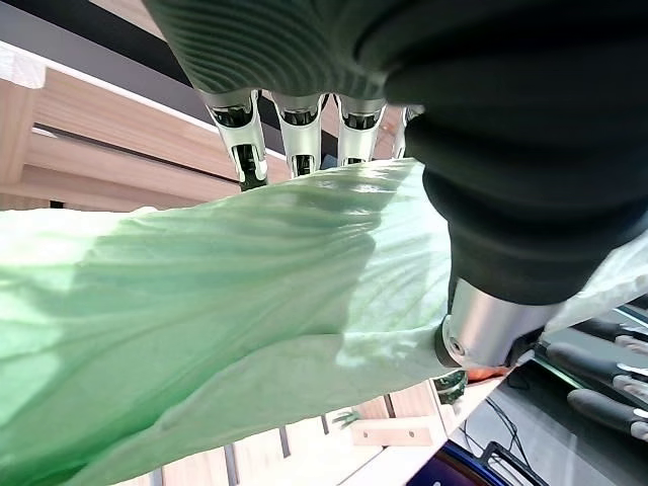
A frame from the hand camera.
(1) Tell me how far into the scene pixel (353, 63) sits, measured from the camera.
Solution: 0.060 metres
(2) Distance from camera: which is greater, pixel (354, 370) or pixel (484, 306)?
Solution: pixel (354, 370)
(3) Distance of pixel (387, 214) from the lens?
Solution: 0.130 metres
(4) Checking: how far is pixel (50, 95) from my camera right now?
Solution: 0.221 metres
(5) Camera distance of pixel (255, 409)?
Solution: 0.098 metres
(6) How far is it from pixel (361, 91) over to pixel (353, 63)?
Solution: 0.023 metres
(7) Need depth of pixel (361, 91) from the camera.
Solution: 0.082 metres
